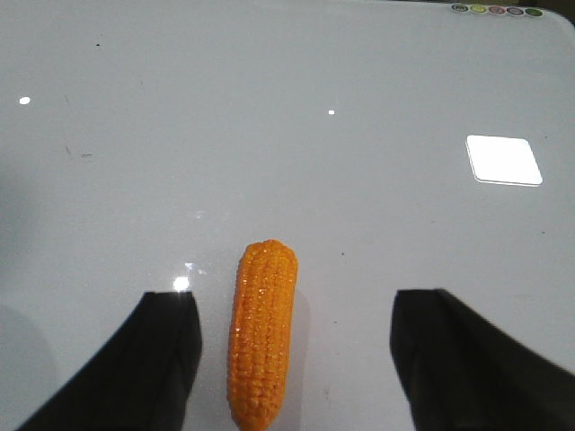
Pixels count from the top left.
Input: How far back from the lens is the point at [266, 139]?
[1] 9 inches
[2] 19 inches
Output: 2
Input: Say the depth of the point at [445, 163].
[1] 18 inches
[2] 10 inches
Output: 1
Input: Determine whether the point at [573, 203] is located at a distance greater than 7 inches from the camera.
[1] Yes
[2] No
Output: 1
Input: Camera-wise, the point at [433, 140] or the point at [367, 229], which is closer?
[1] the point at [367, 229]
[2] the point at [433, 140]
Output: 1
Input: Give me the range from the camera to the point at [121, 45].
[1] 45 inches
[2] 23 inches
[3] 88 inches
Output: 2
